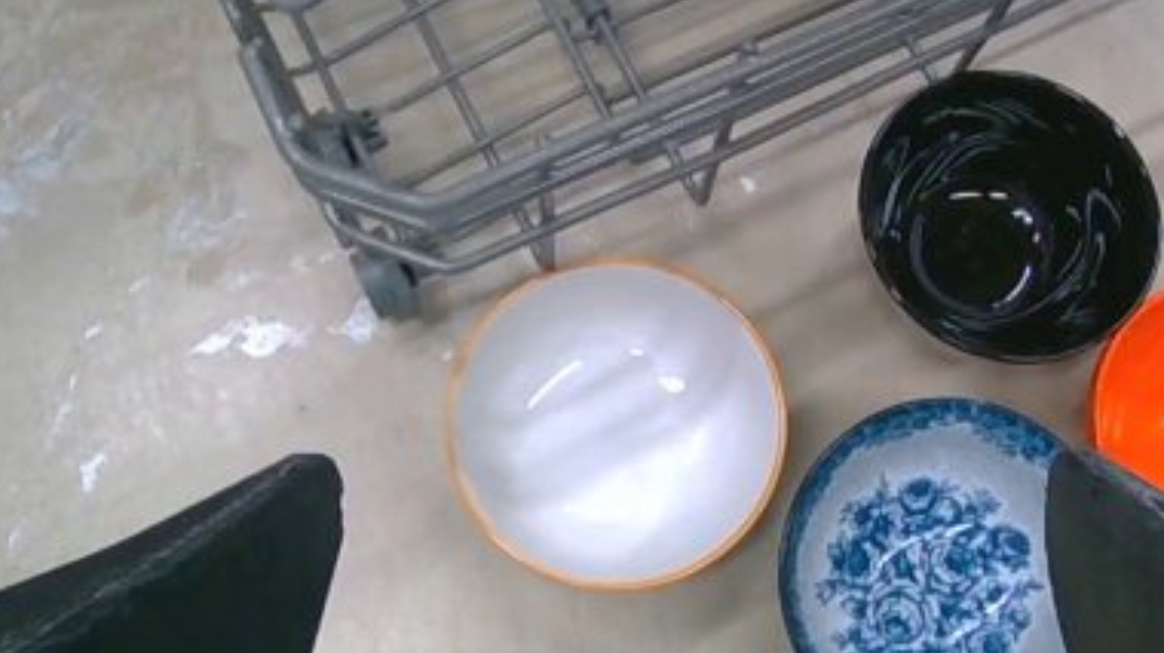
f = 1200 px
Edge to edge, the glossy black bowl seen at 1009,213 spans 4.3 inches.
Width-wise, the white bowl seen at 614,390 comes in at 4.5 inches.
The range from the camera to the blue-and-white patterned bowl seen at 914,541 is 17.2 inches.
